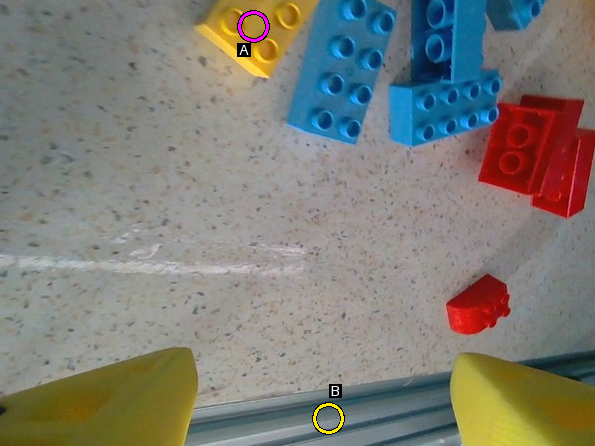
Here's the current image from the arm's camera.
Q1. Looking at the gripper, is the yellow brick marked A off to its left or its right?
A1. left

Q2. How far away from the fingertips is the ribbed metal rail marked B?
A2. 0.236 m

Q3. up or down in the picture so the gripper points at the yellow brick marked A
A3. up

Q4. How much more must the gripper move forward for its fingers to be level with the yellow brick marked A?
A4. 0.101 m

